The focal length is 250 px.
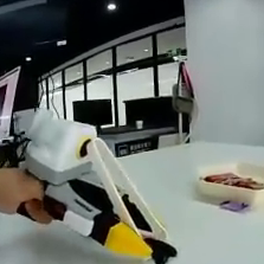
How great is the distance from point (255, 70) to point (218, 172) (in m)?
2.404

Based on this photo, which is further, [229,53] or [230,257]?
[229,53]

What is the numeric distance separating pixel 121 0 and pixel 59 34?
3157mm

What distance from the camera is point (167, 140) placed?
9.168 feet

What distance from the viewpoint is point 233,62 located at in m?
2.618

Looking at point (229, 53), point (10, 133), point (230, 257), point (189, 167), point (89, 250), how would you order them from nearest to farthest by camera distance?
point (230, 257) → point (89, 250) → point (189, 167) → point (10, 133) → point (229, 53)

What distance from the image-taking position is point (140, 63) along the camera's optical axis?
13.821ft

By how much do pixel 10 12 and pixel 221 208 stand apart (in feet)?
2.991

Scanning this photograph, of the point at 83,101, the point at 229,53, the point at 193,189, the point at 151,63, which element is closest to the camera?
the point at 193,189

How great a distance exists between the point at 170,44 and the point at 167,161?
133.35 inches

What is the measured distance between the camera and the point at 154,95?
4055mm

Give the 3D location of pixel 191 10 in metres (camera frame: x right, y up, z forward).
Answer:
(0.679, 1.598, 2.869)

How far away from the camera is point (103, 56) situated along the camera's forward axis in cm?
474.0

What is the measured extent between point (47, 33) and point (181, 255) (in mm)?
799

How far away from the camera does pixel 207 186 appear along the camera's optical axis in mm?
408

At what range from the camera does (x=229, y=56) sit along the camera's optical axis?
8.657 feet

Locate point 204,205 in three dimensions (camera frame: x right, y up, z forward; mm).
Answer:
(119, -119, 387)

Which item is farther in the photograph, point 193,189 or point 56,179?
point 193,189

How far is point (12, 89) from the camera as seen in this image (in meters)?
0.792

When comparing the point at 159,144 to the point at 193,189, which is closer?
the point at 193,189

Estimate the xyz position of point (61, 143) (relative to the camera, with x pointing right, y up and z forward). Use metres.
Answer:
(-0.075, -0.010, 0.259)

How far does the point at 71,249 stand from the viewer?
10.95 inches

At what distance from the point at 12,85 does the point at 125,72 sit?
374.1cm
